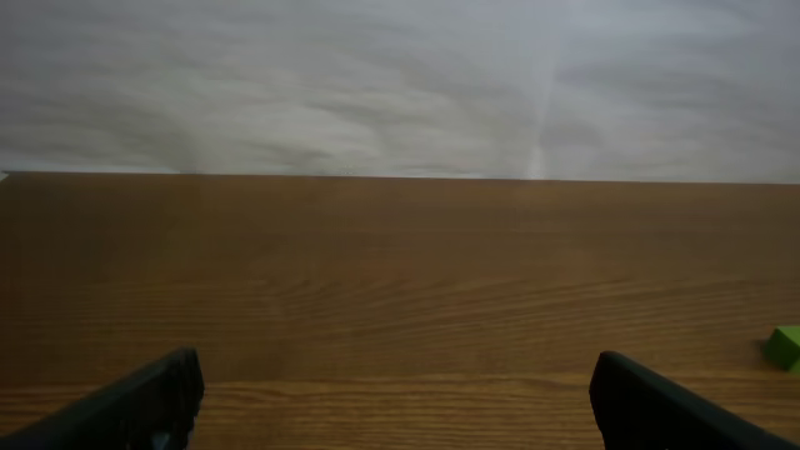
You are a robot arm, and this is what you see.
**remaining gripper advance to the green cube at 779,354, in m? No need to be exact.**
Approximately 0.20 meters

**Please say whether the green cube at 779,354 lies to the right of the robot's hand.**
Yes

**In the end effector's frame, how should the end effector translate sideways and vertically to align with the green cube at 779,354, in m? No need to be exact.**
Right: 0.31 meters / down: 0.17 meters

